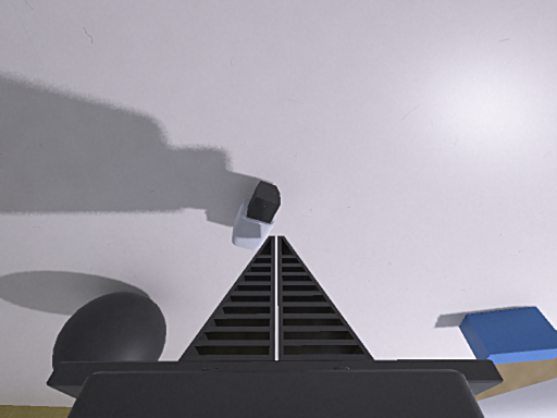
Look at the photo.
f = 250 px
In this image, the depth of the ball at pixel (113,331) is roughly 153mm.
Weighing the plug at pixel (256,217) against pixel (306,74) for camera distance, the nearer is pixel (306,74).
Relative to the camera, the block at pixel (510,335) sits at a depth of 213mm.
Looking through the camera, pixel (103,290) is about 193mm away.
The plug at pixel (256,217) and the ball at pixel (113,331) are 119mm apart.
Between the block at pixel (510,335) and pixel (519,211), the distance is 140mm.
